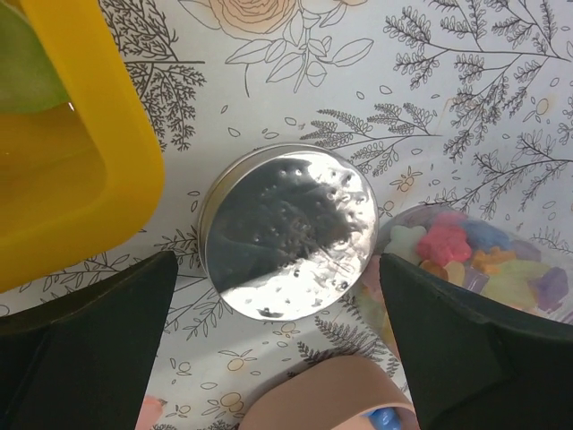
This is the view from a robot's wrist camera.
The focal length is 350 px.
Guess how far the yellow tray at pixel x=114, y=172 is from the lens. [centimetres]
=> Its depth is about 7.4 cm.
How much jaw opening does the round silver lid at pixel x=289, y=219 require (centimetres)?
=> Something like 8.1 cm.
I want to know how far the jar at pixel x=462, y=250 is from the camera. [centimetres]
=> 15.7 cm from the camera.
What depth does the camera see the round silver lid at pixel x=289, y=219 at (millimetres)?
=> Roughly 149 mm.
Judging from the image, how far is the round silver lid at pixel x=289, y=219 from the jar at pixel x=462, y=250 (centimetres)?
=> About 7.9 cm, straight-line.
